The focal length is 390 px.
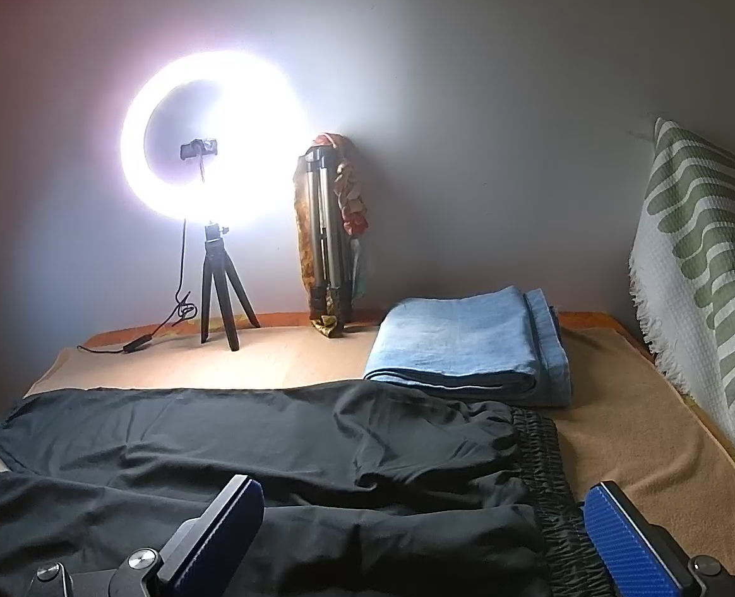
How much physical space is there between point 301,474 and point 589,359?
478mm

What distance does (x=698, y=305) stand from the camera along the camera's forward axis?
0.47m

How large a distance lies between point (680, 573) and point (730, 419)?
0.56 metres

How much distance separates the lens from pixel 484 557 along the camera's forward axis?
22.9 centimetres

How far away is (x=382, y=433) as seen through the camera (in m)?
0.41

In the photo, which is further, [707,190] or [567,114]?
[567,114]

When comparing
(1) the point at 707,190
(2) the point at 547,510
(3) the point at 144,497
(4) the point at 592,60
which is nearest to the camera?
(2) the point at 547,510

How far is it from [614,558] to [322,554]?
0.25 metres

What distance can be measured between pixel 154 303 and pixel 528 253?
78.5cm

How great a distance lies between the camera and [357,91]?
642 mm

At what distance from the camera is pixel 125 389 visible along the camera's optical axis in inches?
21.99

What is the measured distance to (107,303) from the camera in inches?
31.05

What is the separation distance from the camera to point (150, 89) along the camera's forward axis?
604mm

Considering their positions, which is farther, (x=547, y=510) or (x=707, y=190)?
(x=707, y=190)

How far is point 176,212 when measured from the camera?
2.322ft

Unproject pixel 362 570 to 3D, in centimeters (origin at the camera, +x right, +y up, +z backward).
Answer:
(-1.0, -20.4, -24.8)

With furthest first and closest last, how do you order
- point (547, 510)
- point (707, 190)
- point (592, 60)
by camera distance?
point (592, 60)
point (707, 190)
point (547, 510)

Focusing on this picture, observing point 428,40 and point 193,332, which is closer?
point 428,40

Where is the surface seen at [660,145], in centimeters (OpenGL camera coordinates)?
(54.6, 33.1, -57.3)

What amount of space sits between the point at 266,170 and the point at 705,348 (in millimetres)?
813

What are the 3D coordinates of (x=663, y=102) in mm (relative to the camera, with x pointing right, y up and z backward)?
(567, 436, -560)

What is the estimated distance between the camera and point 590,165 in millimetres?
639

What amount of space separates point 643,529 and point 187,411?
0.54m
